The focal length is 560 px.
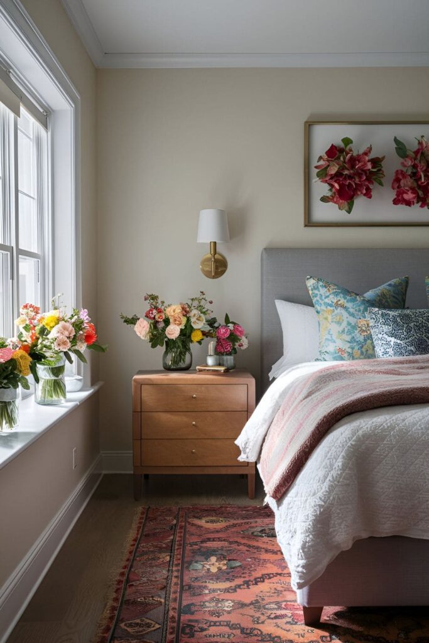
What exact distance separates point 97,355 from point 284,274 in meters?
1.27

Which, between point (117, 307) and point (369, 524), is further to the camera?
point (117, 307)

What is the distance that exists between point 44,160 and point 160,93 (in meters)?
1.00

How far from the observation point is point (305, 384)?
7.66 ft

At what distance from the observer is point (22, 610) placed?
1.89 meters

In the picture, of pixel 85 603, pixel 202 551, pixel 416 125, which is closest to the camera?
pixel 85 603

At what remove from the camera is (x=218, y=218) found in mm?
3355

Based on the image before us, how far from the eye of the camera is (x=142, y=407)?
3.06 metres

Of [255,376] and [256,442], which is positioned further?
[255,376]

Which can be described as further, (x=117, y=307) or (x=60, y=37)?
(x=117, y=307)

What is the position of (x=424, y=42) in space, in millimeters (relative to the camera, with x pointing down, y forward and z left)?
(-1666, 3352, -1252)

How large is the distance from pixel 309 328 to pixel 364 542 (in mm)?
1642

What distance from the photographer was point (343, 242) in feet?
11.7

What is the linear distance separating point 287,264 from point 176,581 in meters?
1.99

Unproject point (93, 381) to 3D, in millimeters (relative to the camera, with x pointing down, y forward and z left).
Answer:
(364, 3404, 731)

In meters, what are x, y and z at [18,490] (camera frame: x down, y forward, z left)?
(0.58, 1.94, 0.68)

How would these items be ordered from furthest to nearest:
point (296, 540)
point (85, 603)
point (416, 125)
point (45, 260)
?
1. point (416, 125)
2. point (45, 260)
3. point (85, 603)
4. point (296, 540)

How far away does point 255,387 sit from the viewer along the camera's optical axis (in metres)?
3.14

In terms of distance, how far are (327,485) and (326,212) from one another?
2.32 m

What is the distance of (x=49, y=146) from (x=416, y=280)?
7.44 feet

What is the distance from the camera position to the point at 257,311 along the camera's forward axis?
359cm

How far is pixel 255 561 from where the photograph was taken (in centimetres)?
228

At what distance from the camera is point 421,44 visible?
11.1 feet
